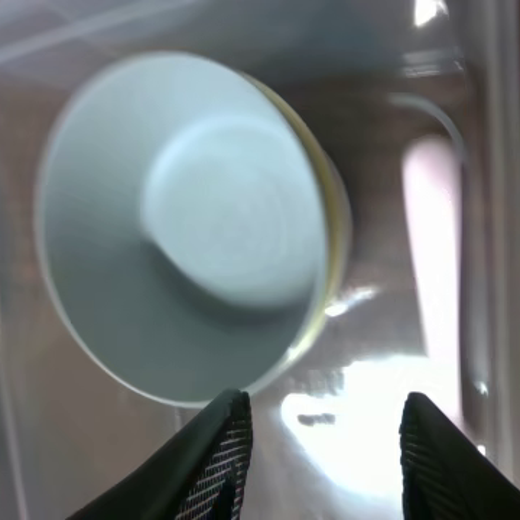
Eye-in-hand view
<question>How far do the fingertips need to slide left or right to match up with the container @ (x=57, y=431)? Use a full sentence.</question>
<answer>The horizontal offset in the image from the tool tip to the container @ (x=57, y=431) is 6.6 in to the left.</answer>
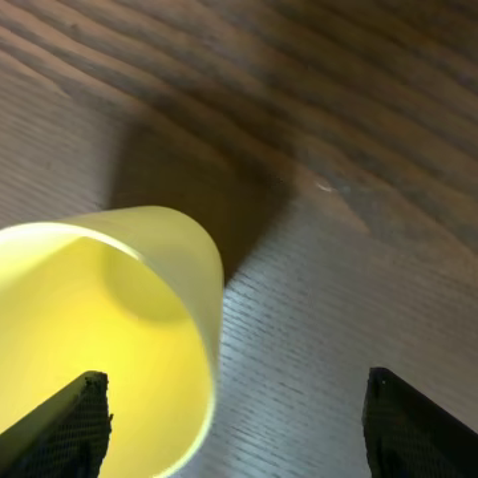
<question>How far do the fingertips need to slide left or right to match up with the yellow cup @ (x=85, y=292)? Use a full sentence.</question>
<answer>The horizontal offset in the image from the tool tip to the yellow cup @ (x=85, y=292) is 2.2 in to the left.</answer>
